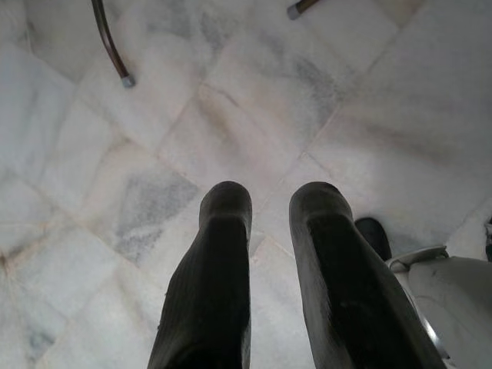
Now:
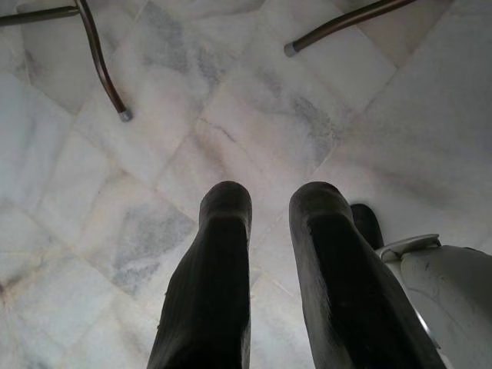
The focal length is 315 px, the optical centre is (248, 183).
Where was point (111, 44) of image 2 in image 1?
[114, 11]
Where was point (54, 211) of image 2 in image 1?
[56, 181]
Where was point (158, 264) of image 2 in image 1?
[161, 231]
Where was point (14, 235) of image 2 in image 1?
[16, 206]
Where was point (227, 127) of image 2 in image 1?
[231, 92]
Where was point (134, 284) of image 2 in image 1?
[137, 252]
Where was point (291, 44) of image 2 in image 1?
[294, 6]
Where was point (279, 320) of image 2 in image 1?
[283, 284]
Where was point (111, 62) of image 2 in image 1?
[114, 30]
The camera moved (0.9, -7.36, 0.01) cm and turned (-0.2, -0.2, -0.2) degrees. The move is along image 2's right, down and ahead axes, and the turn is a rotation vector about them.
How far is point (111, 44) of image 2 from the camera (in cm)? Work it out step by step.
In image 1: (114, 11)
Lens distortion: small
With the camera's turn undone = (114, 11) rotated by (0.2, 0.2, 0.2) degrees = (116, 9)
Disparity in y = 9 − 44 = -35 px
Pixels from centre = 9 − 183 = -174 px
Depth = (focal length × move down − pixels from centre × move ahead) ÷ disparity = (315 × (-7.36) − (-174) × 0.01) ÷ (-35) = (-2318.4 − (-1.74)) ÷ (-35) = -2316.66 ÷ (-35) = 66.2 cm
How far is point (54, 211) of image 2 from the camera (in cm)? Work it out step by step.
In image 1: (56, 181)
Lens distortion: small
With the camera's turn undone = (56, 181) rotated by (0.2, 0.2, 0.2) degrees = (58, 179)
Disparity in y = 179 − 211 = -32 px
Pixels from centre = 179 − 183 = -4 px
Depth = (focal length × move down − pixels from centre × move ahead) ÷ disparity = (315 × (-7.36) − (-4) × 0.01) ÷ (-32) = (-2318.4 − (-0.04)) ÷ (-32) = -2318.36 ÷ (-32) = 72.4 cm
